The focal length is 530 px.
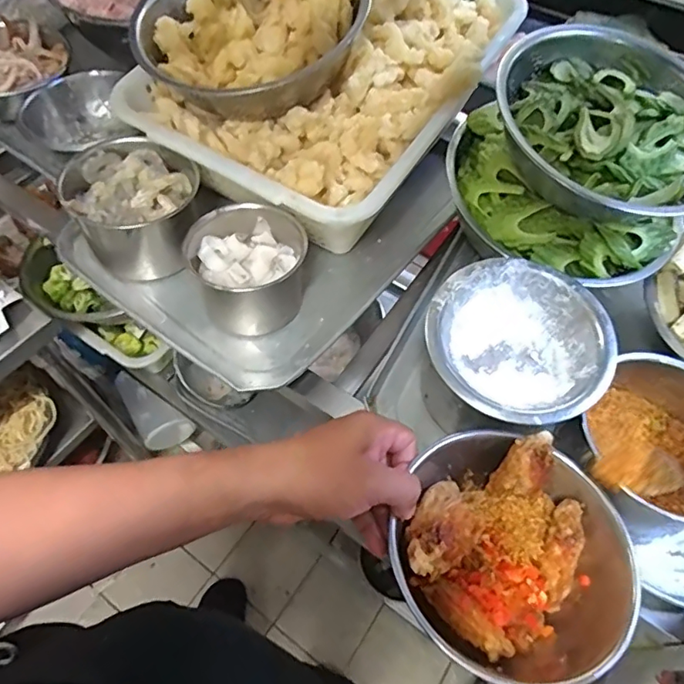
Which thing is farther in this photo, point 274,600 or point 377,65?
point 274,600

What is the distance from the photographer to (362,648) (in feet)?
4.407

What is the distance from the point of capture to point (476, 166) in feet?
1.835

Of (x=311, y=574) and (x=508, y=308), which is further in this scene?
(x=311, y=574)

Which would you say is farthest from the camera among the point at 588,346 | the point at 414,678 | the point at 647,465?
the point at 414,678

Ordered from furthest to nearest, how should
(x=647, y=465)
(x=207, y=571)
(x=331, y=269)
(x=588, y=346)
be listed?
(x=207, y=571) > (x=331, y=269) > (x=588, y=346) > (x=647, y=465)

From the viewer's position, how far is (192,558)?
1.426 meters

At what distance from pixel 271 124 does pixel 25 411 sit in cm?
77.9

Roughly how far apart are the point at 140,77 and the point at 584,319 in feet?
1.808

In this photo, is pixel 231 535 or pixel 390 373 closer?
pixel 390 373

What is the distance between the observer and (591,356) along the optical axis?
44.5cm

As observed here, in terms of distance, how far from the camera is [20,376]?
3.402ft

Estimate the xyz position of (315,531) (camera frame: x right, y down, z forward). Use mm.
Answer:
(-72, 504, 1407)

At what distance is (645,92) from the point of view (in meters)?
0.525

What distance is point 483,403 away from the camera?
0.427 meters

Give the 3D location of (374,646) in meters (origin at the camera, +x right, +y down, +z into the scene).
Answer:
(0.081, 0.767, 1.340)

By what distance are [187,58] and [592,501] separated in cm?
59.4

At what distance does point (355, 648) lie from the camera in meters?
1.345

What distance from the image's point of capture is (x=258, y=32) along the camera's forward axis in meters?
0.557

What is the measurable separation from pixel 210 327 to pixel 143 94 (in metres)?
0.302

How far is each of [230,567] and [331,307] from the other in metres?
1.104

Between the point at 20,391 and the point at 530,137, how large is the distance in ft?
3.383

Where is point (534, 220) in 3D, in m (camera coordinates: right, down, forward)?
(0.191, -0.122, 0.525)
